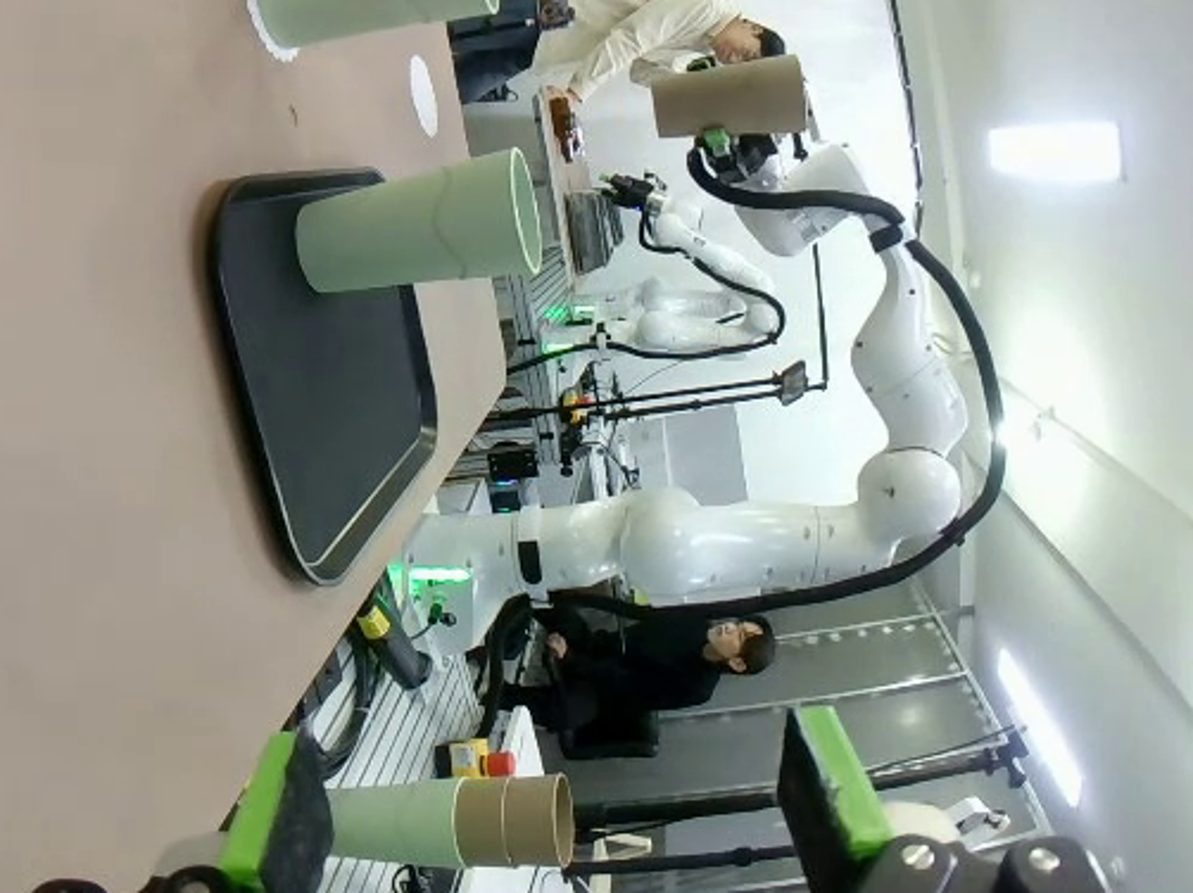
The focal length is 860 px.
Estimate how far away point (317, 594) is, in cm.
54.1
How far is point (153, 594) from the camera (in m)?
0.369
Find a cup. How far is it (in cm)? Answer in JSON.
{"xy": [464, 219], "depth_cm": 53.5}
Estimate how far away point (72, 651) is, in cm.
30.6
